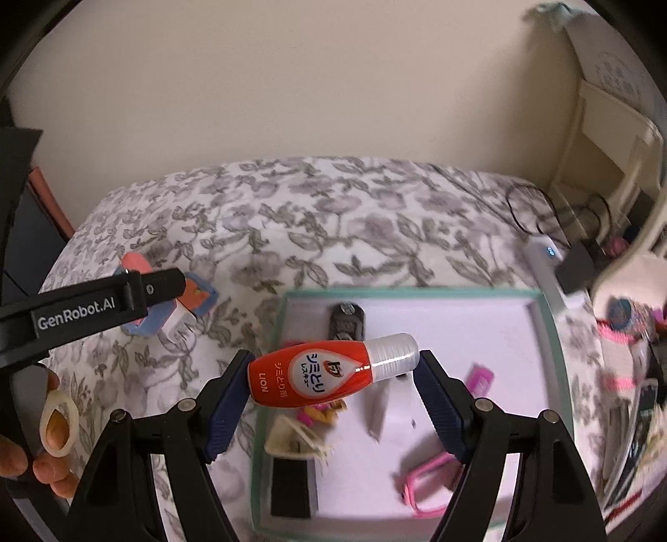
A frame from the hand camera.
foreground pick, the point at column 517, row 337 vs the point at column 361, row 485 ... the point at column 361, row 485
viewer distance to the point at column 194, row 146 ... 491 mm
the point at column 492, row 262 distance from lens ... 283 mm
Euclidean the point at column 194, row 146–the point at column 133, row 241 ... 277 mm
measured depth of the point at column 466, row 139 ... 392 mm
